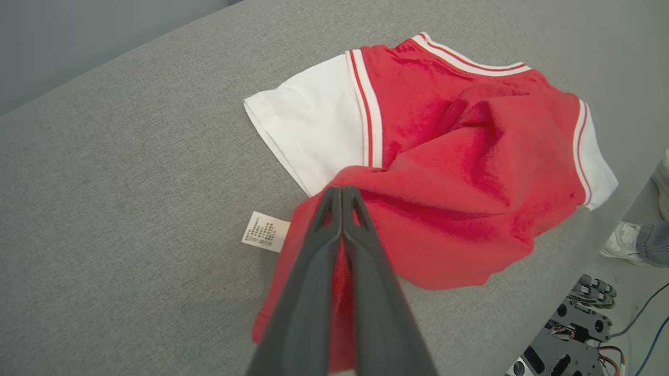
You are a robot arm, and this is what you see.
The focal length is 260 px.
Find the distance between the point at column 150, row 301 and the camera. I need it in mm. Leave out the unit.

182

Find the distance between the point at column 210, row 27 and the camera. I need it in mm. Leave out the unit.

228

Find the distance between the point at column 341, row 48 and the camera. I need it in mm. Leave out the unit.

245

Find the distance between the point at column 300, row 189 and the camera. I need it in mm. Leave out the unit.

215

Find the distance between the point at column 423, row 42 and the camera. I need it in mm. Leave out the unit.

271

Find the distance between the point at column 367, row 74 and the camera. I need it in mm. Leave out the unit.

244

